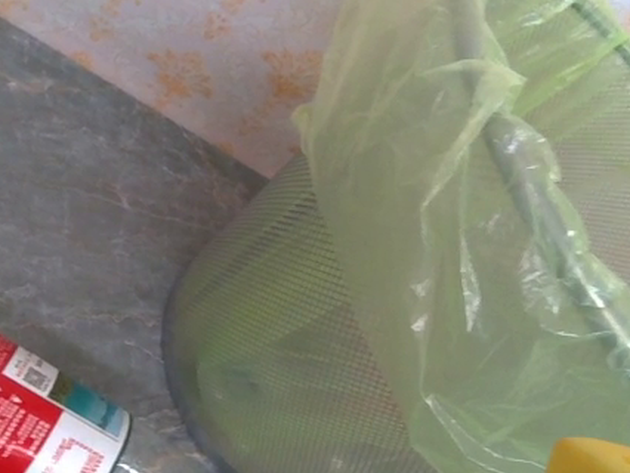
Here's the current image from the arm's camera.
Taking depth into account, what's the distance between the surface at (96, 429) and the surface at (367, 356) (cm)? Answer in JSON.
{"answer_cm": 14.0}
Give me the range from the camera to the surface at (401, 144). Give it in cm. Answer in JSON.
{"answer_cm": 19.7}
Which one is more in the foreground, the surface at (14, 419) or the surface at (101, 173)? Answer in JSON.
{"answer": "surface at (14, 419)"}
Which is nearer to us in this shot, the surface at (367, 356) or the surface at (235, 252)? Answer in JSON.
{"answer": "surface at (367, 356)"}
